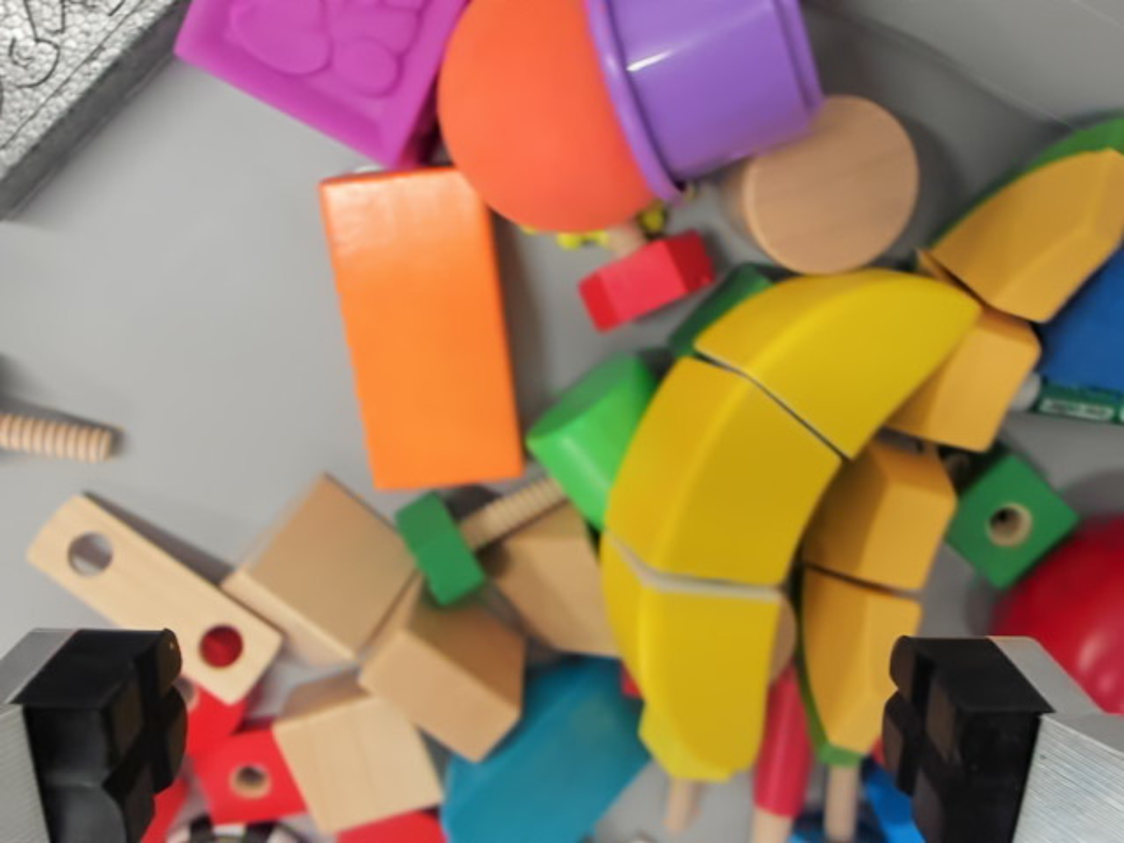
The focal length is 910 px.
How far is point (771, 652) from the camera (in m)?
0.249
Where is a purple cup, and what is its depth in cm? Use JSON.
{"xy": [703, 71], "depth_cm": 18.1}
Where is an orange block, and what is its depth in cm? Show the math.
Position in the image: (422, 324)
Endpoints: (346, 338), (504, 318)
Apparent size = sqrt((504 - 346)**2 + (338 - 318)**2) = 159 px
True size ~ 4.4 cm
Distance from the camera = focal length * true size / apparent size = 910 * 4.4 / 159 = 25.2 cm
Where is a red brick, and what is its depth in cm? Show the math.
Position in the image: (648, 283)
Endpoints: (587, 307), (707, 251)
Apparent size = sqrt((707 - 587)**2 + (307 - 251)**2) = 132 px
True size ~ 3.5 cm
Distance from the camera = focal length * true size / apparent size = 910 * 3.5 / 132 = 24.1 cm
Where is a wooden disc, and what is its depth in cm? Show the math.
Position in the image: (828, 185)
Endpoints: (759, 247), (908, 136)
Apparent size = sqrt((908 - 759)**2 + (247 - 136)**2) = 186 px
True size ~ 4.2 cm
Distance from the camera = focal length * true size / apparent size = 910 * 4.2 / 186 = 20.5 cm
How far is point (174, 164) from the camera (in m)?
0.263
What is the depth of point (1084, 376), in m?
0.227
